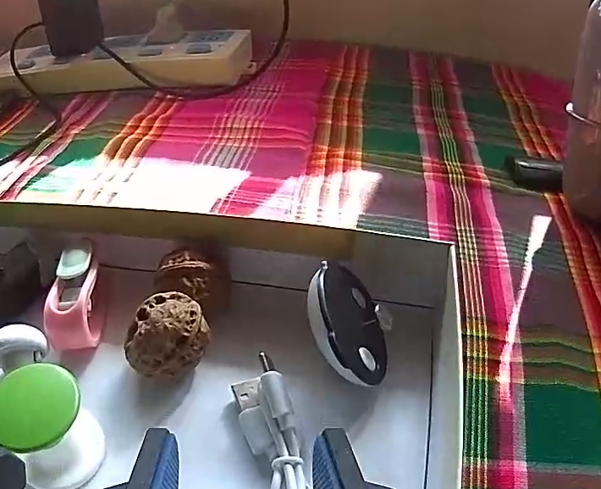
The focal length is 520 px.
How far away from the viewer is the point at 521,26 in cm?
43.0

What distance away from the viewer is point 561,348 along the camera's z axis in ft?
0.651

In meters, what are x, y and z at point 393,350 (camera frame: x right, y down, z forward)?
(0.036, 0.040, 0.194)

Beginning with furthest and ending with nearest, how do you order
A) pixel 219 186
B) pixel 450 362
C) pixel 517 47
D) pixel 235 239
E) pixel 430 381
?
1. pixel 517 47
2. pixel 219 186
3. pixel 235 239
4. pixel 430 381
5. pixel 450 362

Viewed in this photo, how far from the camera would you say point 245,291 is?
0.216 metres

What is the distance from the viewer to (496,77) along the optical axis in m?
0.430

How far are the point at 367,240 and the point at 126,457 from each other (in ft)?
0.384

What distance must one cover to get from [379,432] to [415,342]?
42mm

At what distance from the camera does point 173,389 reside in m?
0.180

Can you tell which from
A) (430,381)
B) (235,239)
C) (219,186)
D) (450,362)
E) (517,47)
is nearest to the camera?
(450,362)

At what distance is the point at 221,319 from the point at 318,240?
50 mm

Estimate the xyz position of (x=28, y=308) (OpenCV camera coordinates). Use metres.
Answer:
(-0.120, 0.026, 0.207)

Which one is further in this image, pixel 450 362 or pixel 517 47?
pixel 517 47

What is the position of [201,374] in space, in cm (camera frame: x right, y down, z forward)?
(-3.6, 4.7, 18.5)

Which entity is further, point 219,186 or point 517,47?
point 517,47

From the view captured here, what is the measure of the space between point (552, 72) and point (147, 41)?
37.6 centimetres

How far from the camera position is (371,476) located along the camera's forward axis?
0.509ft

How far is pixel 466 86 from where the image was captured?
40.9 cm

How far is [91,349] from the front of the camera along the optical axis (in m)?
0.192

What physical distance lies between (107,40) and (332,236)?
35.7 centimetres

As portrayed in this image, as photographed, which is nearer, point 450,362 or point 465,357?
point 450,362

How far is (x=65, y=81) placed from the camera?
15.73 inches

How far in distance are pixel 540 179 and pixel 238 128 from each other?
7.60 inches
